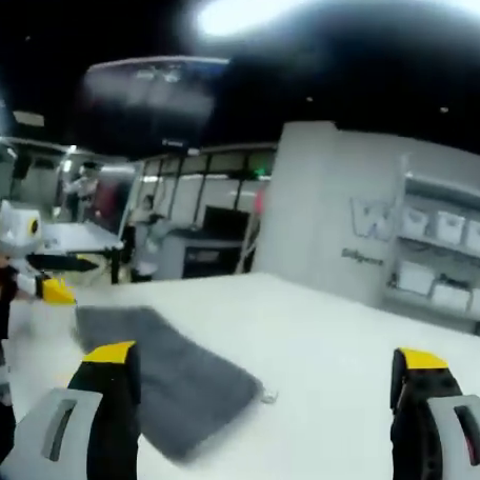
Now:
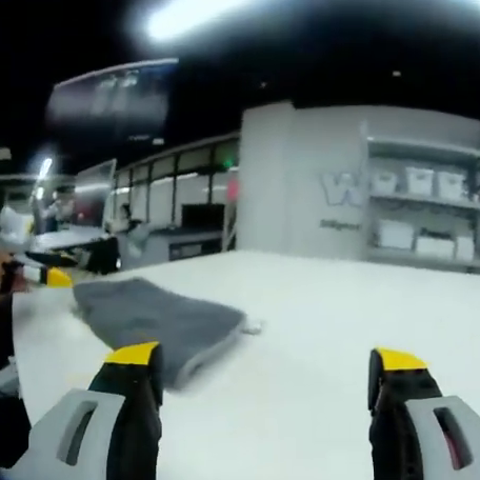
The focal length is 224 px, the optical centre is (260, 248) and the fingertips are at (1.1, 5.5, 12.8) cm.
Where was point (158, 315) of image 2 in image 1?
[167, 370]
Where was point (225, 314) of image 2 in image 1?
[240, 384]
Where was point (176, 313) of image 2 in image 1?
[186, 371]
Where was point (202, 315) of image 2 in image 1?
[215, 381]
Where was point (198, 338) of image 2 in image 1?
[208, 414]
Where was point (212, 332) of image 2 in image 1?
[223, 408]
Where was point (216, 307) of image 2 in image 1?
[230, 372]
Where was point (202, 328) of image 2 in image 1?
[213, 401]
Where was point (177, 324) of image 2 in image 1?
[186, 388]
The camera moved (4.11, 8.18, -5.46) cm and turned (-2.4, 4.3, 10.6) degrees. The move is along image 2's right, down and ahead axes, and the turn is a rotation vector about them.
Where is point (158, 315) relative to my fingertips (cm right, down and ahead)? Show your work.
Same point in image 1: (167, 370)
Lens distortion: too large to triangulate
Estimated depth ≈ 32.0 cm
Right of the camera ≈ -16.4 cm
Down from the camera ≈ 10.7 cm
From the fingertips = (right, down, depth) − fingertips = (-16.4, 10.7, 32.0) − (1.1, 5.5, 12.8) = (-17.5, 5.2, 19.2) cm
Would closing now pinch that exact spot? no
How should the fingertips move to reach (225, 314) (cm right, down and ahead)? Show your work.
Same point in image 1: (240, 384)
Lens distortion: too large to triangulate
Estimated depth ≈ 34.0 cm
Right of the camera ≈ -5.6 cm
Down from the camera ≈ 10.4 cm
From the fingertips = (right, down, depth) − fingertips = (-5.6, 10.4, 34.0) − (1.1, 5.5, 12.8) = (-6.7, 4.9, 21.2) cm
Would closing now pinch that exact spot? no
